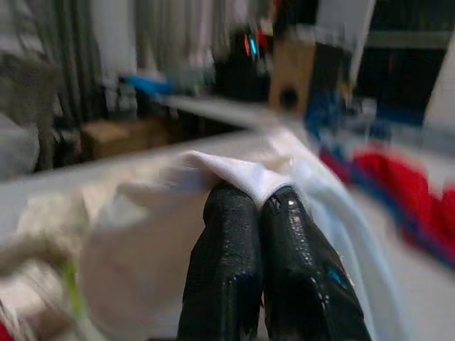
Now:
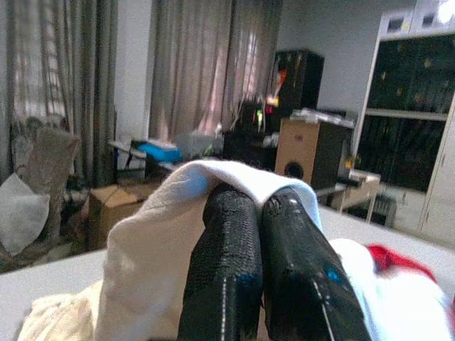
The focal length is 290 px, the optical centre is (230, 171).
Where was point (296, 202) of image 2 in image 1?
on the gripper
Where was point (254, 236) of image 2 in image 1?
on the gripper
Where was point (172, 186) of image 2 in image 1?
moved
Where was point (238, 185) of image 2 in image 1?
moved
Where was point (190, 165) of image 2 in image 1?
moved
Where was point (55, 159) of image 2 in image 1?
[37, 92]
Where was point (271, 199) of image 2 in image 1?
on the gripper
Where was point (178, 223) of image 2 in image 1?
moved
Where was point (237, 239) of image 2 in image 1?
on the gripper
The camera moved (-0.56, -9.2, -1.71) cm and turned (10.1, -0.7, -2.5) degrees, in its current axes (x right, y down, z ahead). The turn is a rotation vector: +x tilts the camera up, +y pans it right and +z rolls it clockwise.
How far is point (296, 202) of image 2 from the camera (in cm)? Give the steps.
Same point in image 1: it moves with the camera, so can't triangulate
Estimated depth ≈ 7.9 cm
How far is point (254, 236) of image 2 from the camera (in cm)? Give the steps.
Same point in image 1: it moves with the camera, so can't triangulate
Estimated depth ≈ 6.8 cm
